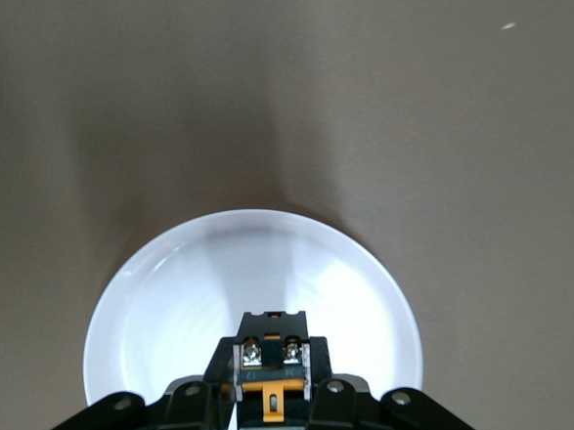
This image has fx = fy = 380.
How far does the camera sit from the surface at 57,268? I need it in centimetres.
Around 21.4 centimetres
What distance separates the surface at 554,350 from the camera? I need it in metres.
Around 0.226 metres
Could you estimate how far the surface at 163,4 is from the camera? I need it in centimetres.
Around 19.9 centimetres
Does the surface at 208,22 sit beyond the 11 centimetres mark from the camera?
Yes
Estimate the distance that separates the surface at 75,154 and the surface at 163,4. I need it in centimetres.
Around 9.3 centimetres
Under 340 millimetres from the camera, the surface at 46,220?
Yes
